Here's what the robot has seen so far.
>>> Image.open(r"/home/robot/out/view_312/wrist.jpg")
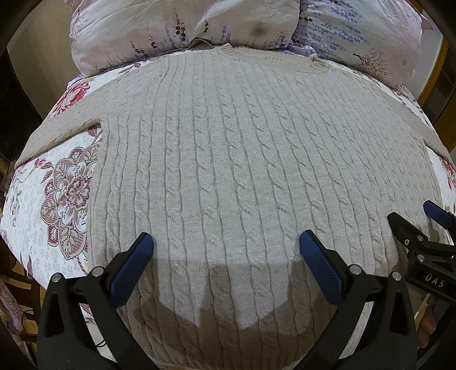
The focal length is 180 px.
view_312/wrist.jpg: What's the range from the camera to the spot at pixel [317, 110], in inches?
6.9 in
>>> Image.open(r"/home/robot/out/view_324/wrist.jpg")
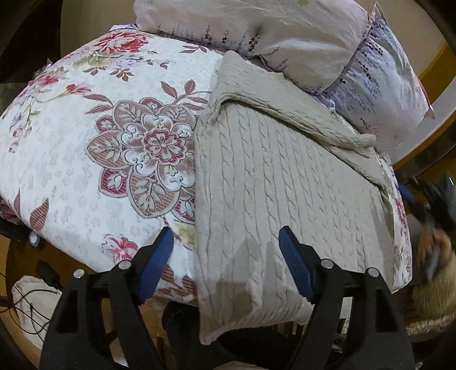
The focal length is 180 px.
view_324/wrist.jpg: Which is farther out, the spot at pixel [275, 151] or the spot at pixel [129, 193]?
The spot at pixel [275, 151]
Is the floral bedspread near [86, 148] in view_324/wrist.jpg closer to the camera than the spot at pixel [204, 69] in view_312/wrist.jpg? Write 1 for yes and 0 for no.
1
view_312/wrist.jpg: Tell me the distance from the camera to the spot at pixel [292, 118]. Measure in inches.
6.4 in
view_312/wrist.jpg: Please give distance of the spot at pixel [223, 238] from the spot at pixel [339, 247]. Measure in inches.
3.3 in
